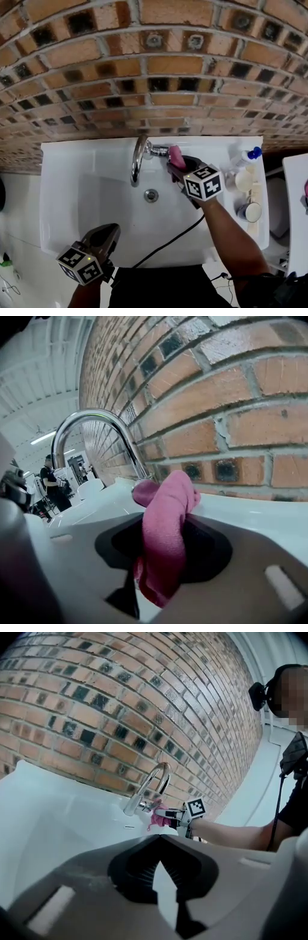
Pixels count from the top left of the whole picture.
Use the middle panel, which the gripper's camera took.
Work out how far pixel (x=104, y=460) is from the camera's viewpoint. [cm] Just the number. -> 85.5
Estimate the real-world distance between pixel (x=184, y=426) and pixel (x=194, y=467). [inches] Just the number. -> 3.1
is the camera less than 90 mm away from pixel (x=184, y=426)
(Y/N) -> N.
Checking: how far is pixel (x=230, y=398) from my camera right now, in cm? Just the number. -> 7.4
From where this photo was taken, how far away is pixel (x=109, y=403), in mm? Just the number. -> 321
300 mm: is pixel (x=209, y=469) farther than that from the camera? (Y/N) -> N.
